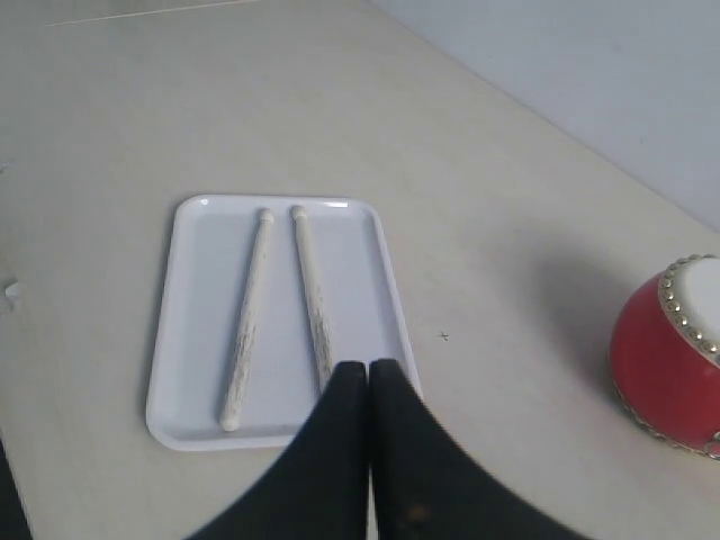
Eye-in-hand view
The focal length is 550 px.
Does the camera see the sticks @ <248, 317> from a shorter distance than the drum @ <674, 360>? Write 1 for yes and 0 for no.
0
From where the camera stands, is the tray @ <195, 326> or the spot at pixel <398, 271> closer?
the tray @ <195, 326>
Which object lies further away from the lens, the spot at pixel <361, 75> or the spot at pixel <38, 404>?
the spot at pixel <361, 75>
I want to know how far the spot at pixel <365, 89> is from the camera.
29.6 inches
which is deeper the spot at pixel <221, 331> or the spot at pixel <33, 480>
the spot at pixel <221, 331>
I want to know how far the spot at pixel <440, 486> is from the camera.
2.8 inches
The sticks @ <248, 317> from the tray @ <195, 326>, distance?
1.6 inches
